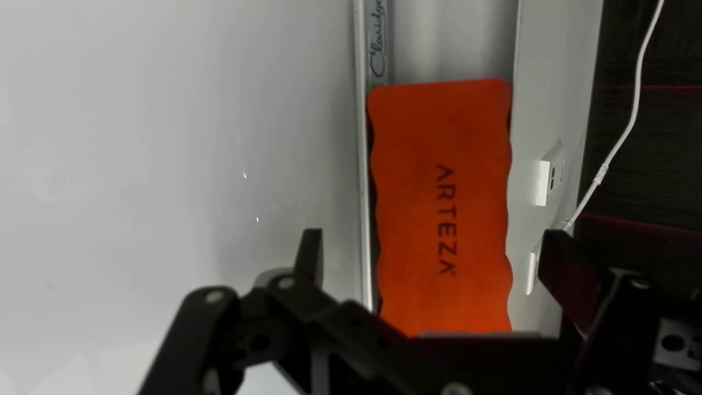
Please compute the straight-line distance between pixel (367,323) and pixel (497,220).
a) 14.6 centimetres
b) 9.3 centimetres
b
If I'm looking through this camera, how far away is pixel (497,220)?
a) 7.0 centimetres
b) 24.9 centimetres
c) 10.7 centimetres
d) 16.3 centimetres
d
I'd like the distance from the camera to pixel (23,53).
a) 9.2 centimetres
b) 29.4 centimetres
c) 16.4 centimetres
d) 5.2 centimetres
a
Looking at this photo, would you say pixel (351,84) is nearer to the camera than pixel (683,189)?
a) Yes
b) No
a
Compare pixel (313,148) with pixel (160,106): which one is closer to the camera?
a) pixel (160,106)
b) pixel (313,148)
a
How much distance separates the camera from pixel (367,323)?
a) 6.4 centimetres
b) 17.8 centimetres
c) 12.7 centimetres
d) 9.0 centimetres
d
